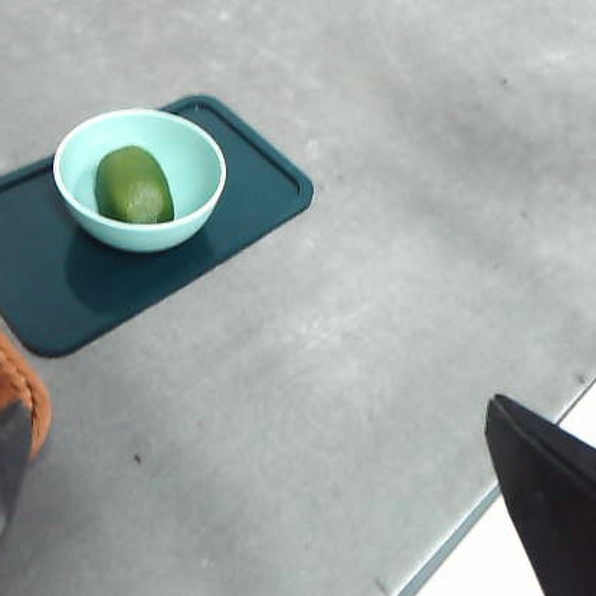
Is the dark green avocado located left or right of the gripper in the camera view? left
How must the dark green avocado located at (x=133, y=186) translate in the camera frame (left/right, up/down, forward/back) to arrive where the light teal bowl located at (x=79, y=151) is? Measure in cm. Count right and up and forward as positive. (-4.4, 2.9, 2.4)
